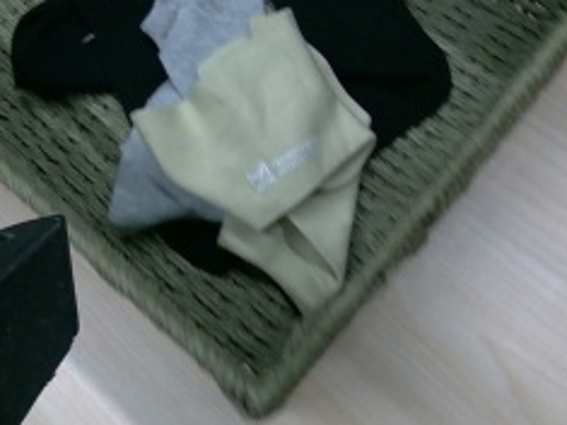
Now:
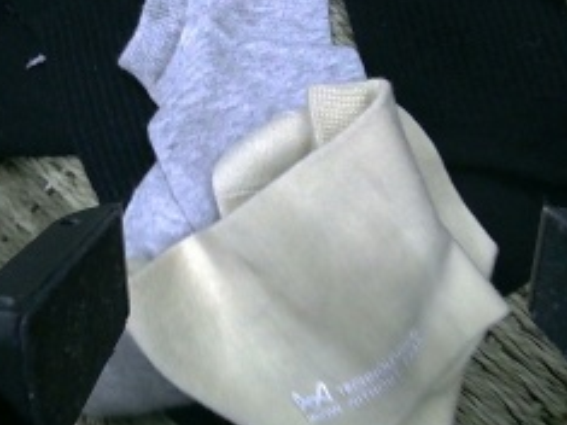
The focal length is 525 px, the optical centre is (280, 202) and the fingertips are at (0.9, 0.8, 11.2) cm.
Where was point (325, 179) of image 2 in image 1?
[258, 52]
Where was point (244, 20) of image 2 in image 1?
[215, 9]
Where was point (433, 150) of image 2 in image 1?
[325, 60]
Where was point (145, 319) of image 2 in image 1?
[156, 135]
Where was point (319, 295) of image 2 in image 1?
[259, 114]
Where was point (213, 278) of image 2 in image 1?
[197, 118]
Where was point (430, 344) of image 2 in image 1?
[328, 148]
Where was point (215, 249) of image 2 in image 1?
[197, 97]
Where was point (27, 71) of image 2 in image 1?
[84, 44]
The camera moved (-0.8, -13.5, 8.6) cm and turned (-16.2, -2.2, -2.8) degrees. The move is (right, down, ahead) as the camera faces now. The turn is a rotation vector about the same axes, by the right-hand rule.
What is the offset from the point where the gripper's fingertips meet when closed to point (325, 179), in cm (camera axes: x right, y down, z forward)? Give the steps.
Match in image 1: (258, 52)
Lens distortion: small
Without the rotation = (258, 52) rotated by (16.2, 2.2, 2.8) degrees = (289, -128)
Shift in y = -128 − 179 = -307 px
Pixels from centre = -128 − 202 = -330 px
Depth = (focal length × move down − pixels from centre × move ahead) ÷ shift = (525 × (-13.5) − (-330) × 8.6) ÷ (-307) = (-7087.5 − (-2838)) ÷ (-307) = -4249.5 ÷ (-307) = 13.8 cm
Right of the camera = (x − centre x) × depth ÷ focal length = (325 − 280) × 13.8 ÷ 525 = 1.2 cm
Down from the camera = (y − centre y) × depth ÷ focal length = (179 − 202) × 13.8 ÷ 525 = -0.6 cm
From the fingertips = (right, down, depth) − fingertips = (1.2, -0.6, 13.8) − (0.9, 0.8, 11.2) = (0.3, -1.4, 2.6) cm
Would closing now pinch that exact spot? no
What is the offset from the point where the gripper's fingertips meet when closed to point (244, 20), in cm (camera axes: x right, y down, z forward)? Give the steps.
Match in image 1: (215, 9)
Lens distortion: small
Without the rotation = (215, 9) rotated by (16.2, 2.2, 2.8) degrees = (241, -187)
Shift in y = -187 − 20 = -207 px
Pixels from centre = -187 − 202 = -389 px
Depth = (focal length × move down − pixels from centre × move ahead) ÷ shift = (525 × (-13.5) − (-389) × 8.6) ÷ (-207) = (-7087.5 − (-3345.4)) ÷ (-207) = -3742.1 ÷ (-207) = 18.1 cm
Right of the camera = (x − centre x) × depth ÷ focal length = (244 − 280) × 18.1 ÷ 525 = -1.2 cm
Down from the camera = (y − centre y) × depth ÷ focal length = (20 − 202) × 18.1 ÷ 525 = -6.3 cm
From the fingertips = (right, down, depth) − fingertips = (-1.2, -6.3, 18.1) − (0.9, 0.8, 11.2) = (-2.1, -7.1, 6.9) cm
Would closing now pinch that exact spot? no
